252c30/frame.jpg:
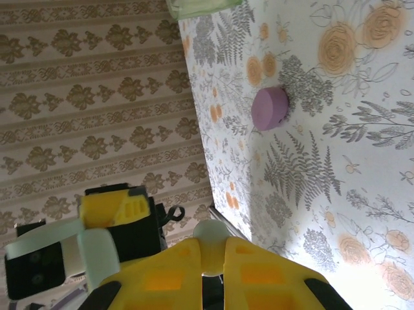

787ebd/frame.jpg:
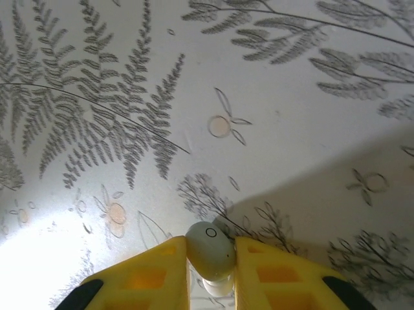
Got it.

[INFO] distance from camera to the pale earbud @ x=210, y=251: 0.09 m.
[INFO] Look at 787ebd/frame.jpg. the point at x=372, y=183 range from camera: 0.07 m.
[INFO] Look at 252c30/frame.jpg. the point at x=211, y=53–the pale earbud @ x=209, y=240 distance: 0.45 m.
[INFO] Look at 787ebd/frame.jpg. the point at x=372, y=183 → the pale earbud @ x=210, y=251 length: 0.06 m.
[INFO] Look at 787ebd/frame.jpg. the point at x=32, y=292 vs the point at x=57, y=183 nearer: The point at x=57, y=183.
